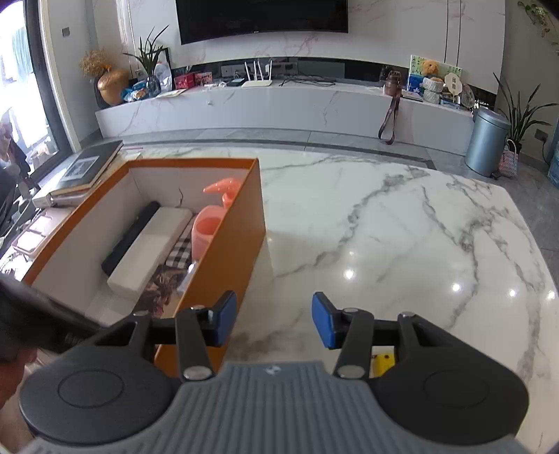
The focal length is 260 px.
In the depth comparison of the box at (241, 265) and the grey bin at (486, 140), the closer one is the box.
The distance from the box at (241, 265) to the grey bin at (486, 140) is 1.65 m.
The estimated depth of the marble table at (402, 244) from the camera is 0.34 m.
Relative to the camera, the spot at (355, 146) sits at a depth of 1.46 m.
